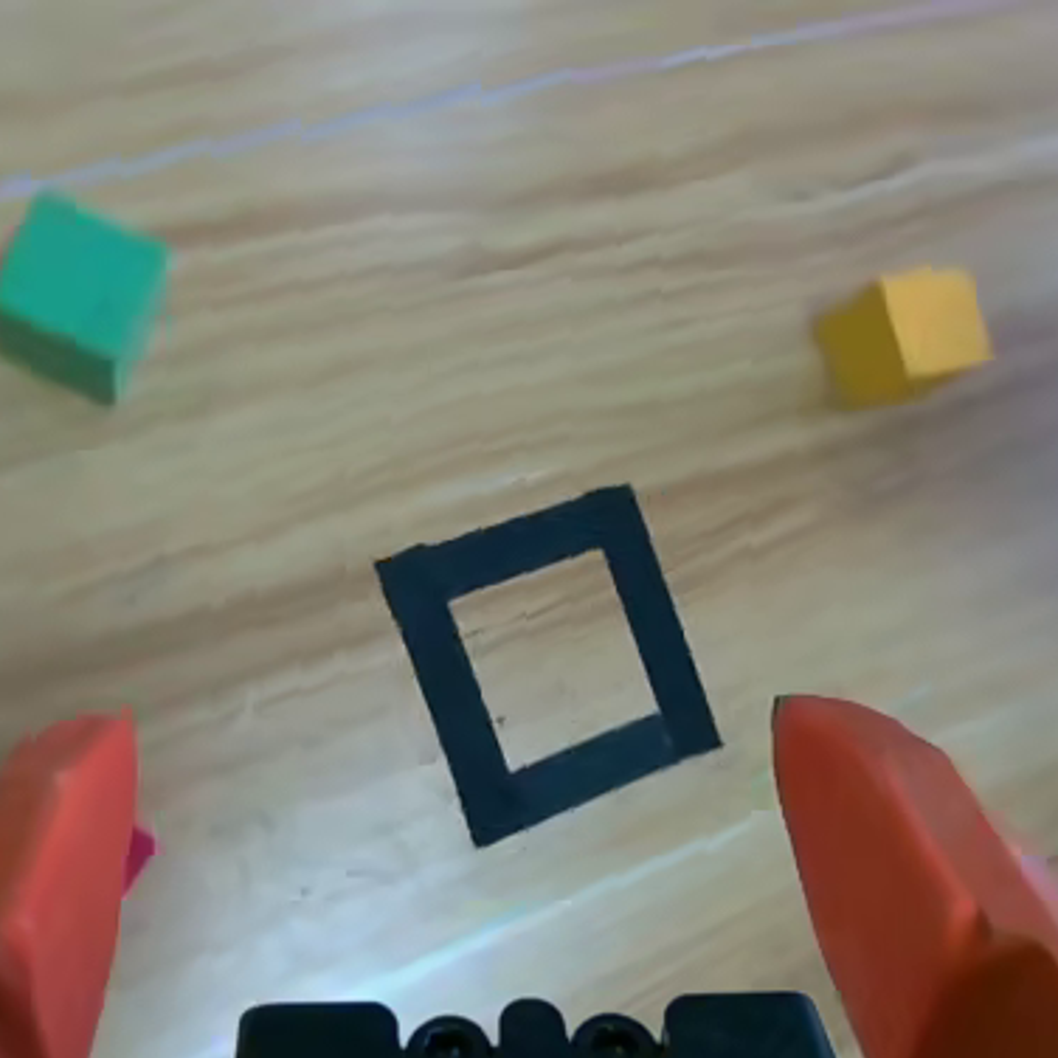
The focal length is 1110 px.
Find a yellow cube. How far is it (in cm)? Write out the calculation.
Location: (899, 330)
Endpoints: (876, 279), (927, 386)
Size in the image = √((927 - 876)² + (386 - 279)²) = 119 px
True size ≈ 4.2 cm
Distance = focal length · true size / size in the image = 1110 · 4.2 / 119 = 39.2 cm
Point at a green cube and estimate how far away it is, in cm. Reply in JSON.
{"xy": [77, 291], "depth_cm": 32.1}
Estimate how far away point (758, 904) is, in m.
0.398
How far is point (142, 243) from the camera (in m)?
0.328
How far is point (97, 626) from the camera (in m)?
0.350
